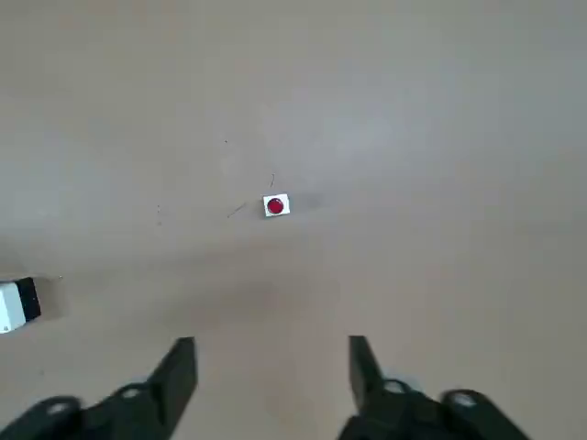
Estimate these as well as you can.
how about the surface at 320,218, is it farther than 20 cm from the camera yes
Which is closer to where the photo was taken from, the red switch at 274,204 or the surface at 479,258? That would be the red switch at 274,204.
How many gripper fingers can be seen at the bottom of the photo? Two gripper fingers can be seen.
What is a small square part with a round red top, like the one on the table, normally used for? It looks like a push button, which is normally pressed to switch or trigger something.
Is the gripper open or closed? It is open.
